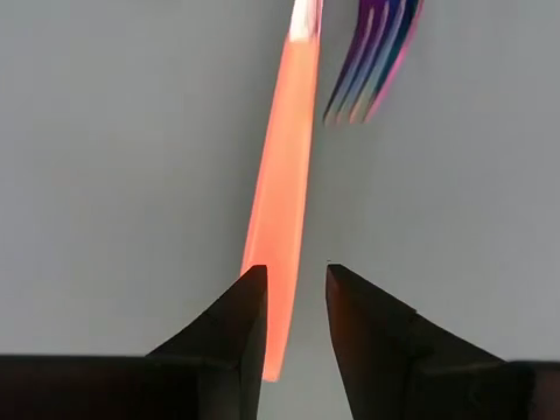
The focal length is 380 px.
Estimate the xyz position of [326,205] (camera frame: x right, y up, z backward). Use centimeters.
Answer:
(1.6, 0.1, -13.7)

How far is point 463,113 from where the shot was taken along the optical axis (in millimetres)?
134

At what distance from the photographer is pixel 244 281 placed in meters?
0.09

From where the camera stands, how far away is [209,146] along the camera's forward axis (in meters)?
0.13

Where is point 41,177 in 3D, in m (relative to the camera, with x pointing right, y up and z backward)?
(-0.082, 0.011, -0.126)

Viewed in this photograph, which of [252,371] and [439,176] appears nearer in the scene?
[252,371]

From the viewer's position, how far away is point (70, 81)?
4.71 inches

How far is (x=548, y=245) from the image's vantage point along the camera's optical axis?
0.488 ft

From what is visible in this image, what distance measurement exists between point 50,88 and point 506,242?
0.563ft

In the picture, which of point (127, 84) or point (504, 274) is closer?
point (127, 84)

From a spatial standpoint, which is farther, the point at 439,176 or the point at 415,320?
the point at 439,176

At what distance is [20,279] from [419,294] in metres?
0.15

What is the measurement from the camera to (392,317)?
0.240 feet

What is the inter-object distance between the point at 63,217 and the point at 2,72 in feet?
0.17

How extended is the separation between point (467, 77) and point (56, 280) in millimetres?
162

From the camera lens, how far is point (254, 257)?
131 millimetres

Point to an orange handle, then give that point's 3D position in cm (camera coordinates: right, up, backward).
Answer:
(280, 210), at (0.0, 0.0, -12.9)

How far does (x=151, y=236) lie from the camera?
0.439ft
